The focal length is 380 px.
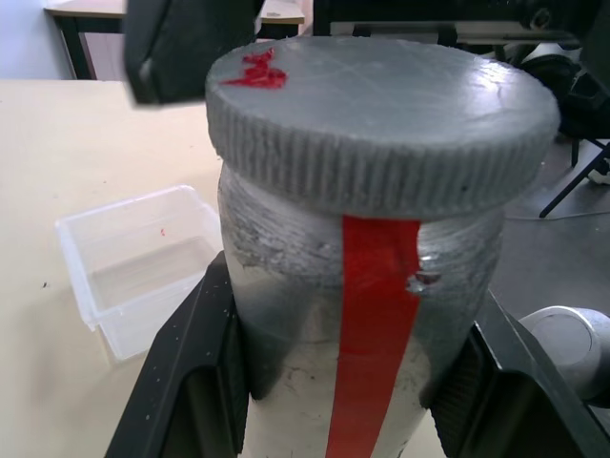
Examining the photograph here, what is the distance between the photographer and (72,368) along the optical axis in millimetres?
212

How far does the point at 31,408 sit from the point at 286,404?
0.651 ft

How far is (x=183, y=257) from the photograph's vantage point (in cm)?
28.7

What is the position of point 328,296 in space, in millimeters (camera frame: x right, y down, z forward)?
(4, 10, 55)

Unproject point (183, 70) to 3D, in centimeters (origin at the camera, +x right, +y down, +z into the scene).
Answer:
(-1.9, -2.5, 5.8)

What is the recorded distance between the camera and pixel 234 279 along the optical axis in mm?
63

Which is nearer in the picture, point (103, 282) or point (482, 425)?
point (482, 425)

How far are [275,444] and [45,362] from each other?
7.99 inches

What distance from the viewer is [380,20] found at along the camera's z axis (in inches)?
3.80

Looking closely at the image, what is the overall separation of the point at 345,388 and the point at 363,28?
88 mm

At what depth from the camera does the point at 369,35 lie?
10.0 centimetres

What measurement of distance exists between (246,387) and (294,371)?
15mm

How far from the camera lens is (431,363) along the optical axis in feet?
0.199

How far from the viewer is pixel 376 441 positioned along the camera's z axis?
70 millimetres

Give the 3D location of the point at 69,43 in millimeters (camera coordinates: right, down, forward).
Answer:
(-694, -551, 1096)

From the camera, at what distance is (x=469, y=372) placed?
6.2 centimetres

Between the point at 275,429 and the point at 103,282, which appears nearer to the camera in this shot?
the point at 275,429

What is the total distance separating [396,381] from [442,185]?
32 millimetres

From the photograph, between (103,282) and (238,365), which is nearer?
(238,365)

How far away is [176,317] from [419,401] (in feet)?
0.150

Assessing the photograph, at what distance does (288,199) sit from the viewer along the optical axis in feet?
0.175
